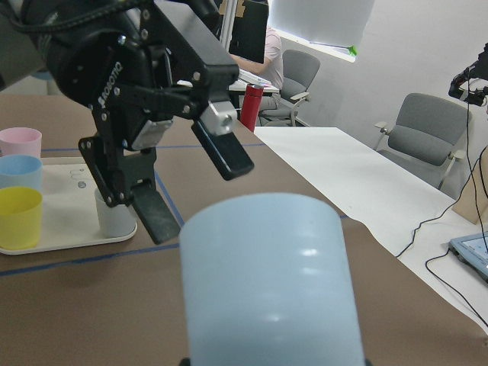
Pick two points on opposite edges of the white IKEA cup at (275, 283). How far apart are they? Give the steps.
Physical size: about 6.3 cm
Endpoints: (183, 292), (349, 276)
Apparent size = sqrt((349 - 183)^2 + (292 - 276)^2) = 167 px
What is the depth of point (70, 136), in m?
0.93
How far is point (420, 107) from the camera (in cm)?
246.0
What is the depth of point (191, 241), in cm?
13.8
